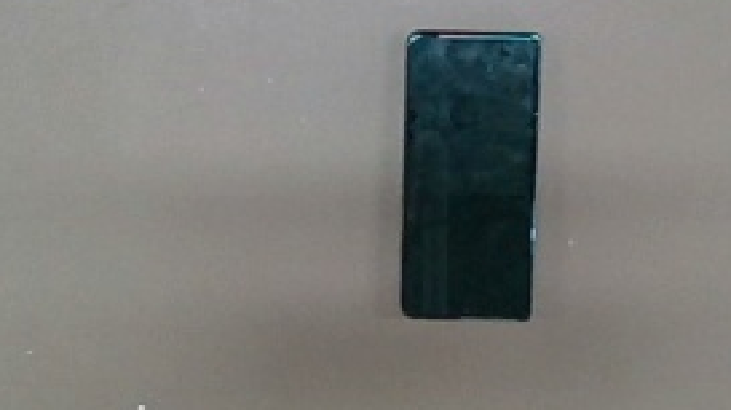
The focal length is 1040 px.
* **the phone located at x=472, y=84 - width (cm):** 7
* **the phone located at x=472, y=84 observed depth (cm):** 56
* **max dimension of the phone located at x=472, y=84 (cm):** 15
